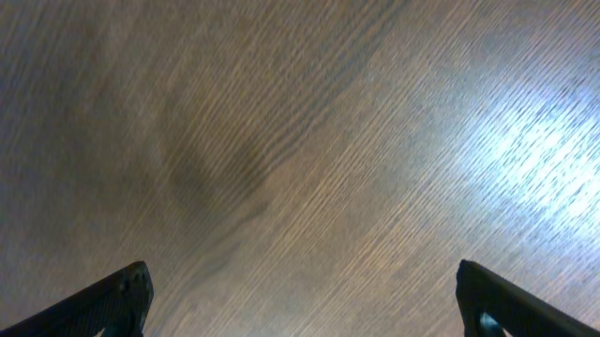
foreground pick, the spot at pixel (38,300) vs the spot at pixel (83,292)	spot at pixel (83,292)
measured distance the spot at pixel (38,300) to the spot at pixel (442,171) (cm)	32
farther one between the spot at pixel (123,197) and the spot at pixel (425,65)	spot at pixel (123,197)
